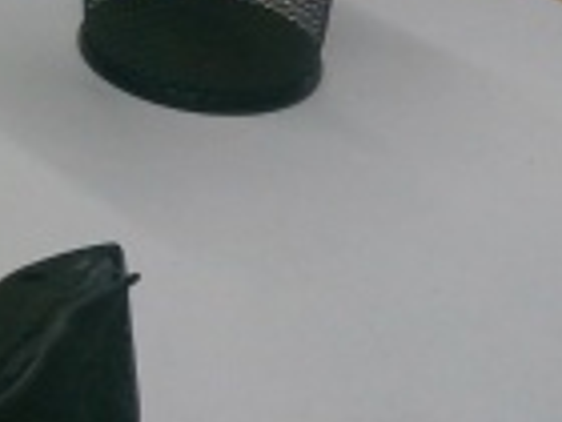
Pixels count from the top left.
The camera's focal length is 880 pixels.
Query: point (186, 243) or point (455, 50) nearer to camera
Result: Point (186, 243)
Query: Does the camera see point (202, 335) from a shorter distance than point (250, 114)? Write 1 for yes and 0 for no.
Result: 1
Query: So how much further back is point (559, 162) than point (447, 375), then (cm)? A rough figure will do.
Result: 9 centimetres
Query: How far apart, point to point, are point (455, 50) and point (559, 162) (cm)? A rough figure will do.
Result: 8 centimetres
Query: What depth would a depth sensor at the camera report for point (451, 178) (cm)? A rough figure will do.
Result: 28 centimetres
Query: how far is it point (250, 114) to point (447, 375)
Report lengths in cm. A rough figure will do.
Result: 12 centimetres
Query: how far point (186, 243) from point (202, 335)
Report lengths in cm. A rough figure will do.
Result: 3 centimetres
